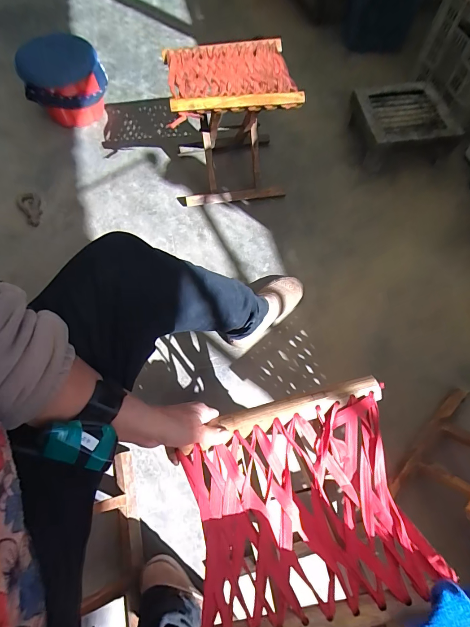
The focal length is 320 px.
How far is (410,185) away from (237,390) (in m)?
0.814

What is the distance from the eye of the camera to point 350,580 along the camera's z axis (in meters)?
0.379

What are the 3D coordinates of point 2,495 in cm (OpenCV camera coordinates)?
(-16.3, 12.8, 22.4)

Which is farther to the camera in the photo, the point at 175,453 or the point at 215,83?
the point at 215,83

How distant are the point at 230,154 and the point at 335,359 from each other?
0.746m

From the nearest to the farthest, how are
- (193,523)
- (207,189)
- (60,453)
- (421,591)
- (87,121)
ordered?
(60,453), (421,591), (193,523), (207,189), (87,121)

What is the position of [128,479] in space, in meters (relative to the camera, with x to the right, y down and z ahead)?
(-0.217, 0.339, 0.650)

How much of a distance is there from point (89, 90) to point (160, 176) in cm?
37.6

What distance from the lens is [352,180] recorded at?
1.002m

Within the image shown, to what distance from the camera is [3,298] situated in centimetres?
30.7

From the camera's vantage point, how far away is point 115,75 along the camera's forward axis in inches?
47.81

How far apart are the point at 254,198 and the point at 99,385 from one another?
2.560 feet

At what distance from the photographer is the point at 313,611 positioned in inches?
14.12

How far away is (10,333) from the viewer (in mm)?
293

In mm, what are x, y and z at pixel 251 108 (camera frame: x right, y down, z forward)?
(39, -480, 744)

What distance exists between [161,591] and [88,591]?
13.1 centimetres

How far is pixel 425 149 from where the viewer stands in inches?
37.33

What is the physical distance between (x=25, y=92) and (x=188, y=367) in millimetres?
1083

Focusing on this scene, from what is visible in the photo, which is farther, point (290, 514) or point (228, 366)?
point (228, 366)

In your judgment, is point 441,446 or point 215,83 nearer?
point 441,446

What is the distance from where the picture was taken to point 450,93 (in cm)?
102.4

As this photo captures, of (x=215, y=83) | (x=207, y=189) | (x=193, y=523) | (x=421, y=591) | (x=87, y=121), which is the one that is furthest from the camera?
(x=87, y=121)

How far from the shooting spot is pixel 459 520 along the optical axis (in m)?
0.641
